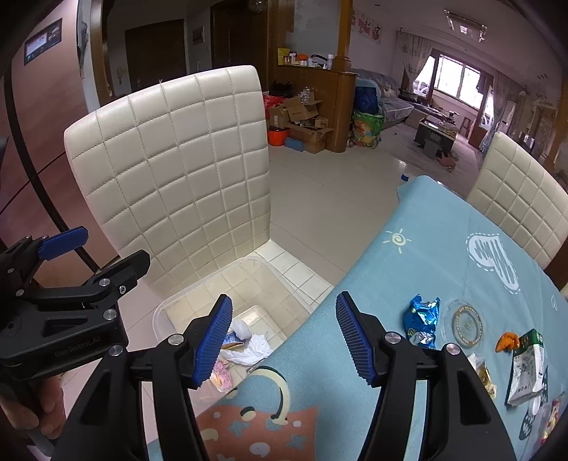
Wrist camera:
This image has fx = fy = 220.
**What depth would a depth sensor at the camera report for the surface at x=453, y=319?**
0.20 m

**In this picture, how far from the camera is the surface at x=356, y=88?**
1.95 m

**Depth of the surface at x=468, y=284 from the viewer?**
0.23 m

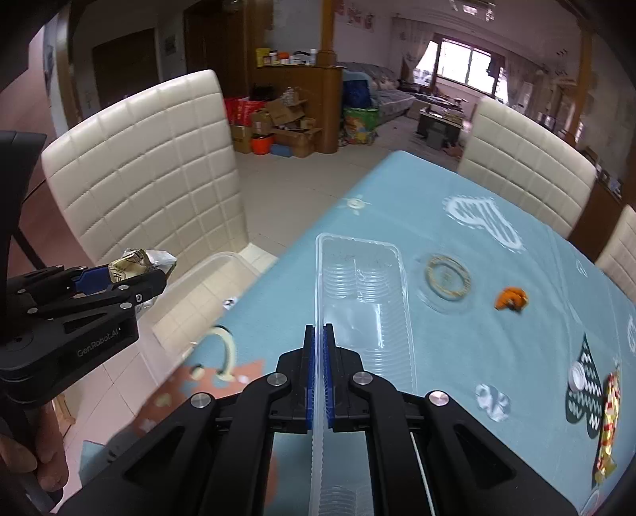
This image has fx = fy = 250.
**What depth would a depth sensor at the camera report for the surface at x=209, y=183?**
0.48 m

**In this picture, how far from the camera is the surface at x=351, y=282?**
0.16 m

**Depth of the surface at x=370, y=247 from the viewer?**
0.15 m

